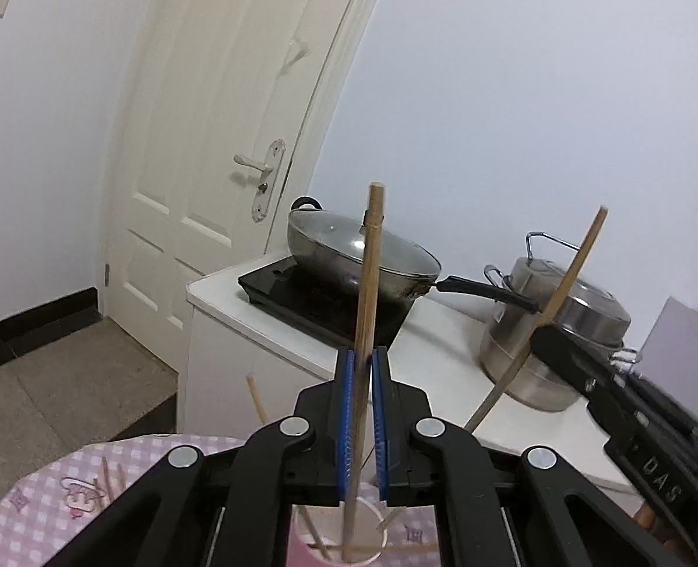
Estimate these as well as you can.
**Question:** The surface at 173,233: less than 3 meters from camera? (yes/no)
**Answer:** Yes

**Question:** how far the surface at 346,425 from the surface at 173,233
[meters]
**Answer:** 1.308 meters

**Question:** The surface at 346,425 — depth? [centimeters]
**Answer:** 8.6 centimeters

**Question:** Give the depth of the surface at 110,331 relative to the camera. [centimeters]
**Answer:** 142.5 centimeters

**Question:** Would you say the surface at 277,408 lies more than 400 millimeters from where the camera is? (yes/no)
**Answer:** Yes

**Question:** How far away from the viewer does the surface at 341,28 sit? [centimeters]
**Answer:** 82.1 centimeters

